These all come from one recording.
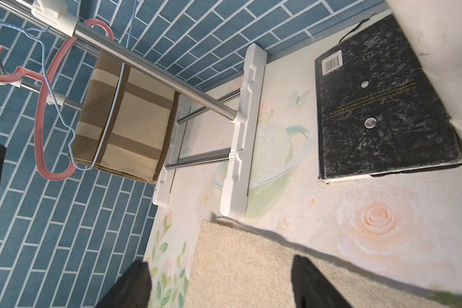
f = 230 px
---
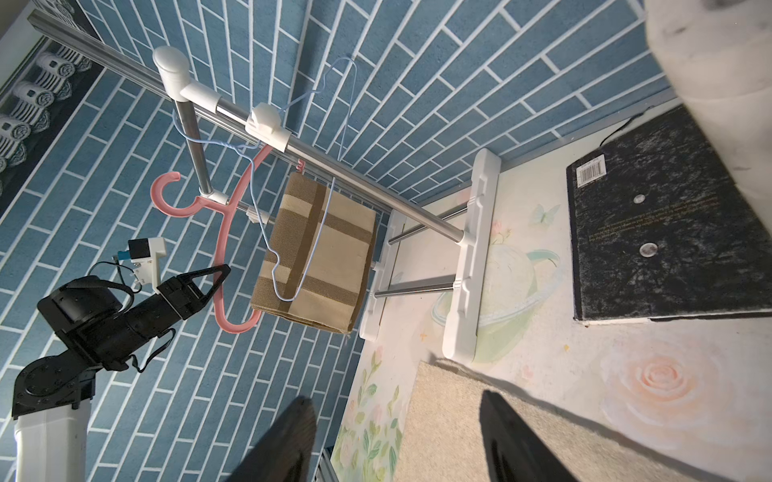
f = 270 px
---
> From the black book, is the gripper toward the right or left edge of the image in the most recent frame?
Left.
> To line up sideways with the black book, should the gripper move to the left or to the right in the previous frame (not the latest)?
Right.
